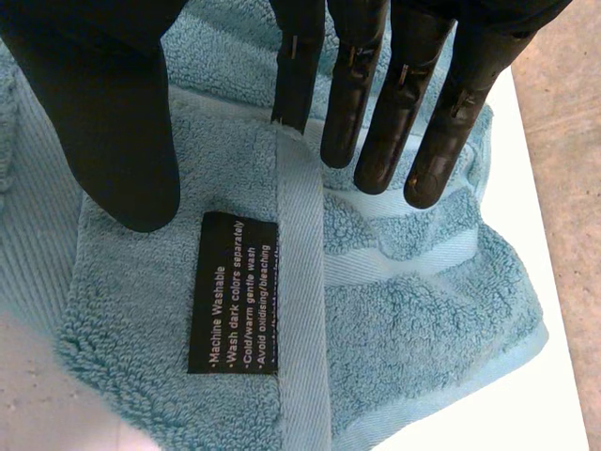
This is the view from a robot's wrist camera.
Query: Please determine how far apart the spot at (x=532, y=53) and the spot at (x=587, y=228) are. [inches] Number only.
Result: 10.6
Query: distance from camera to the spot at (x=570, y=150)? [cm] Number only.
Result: 49.2
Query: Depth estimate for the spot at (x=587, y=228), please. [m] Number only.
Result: 0.469
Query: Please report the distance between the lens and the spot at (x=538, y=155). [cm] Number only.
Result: 52.0
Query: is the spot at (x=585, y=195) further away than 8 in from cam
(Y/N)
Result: Y
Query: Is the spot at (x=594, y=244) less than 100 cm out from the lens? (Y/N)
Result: Y
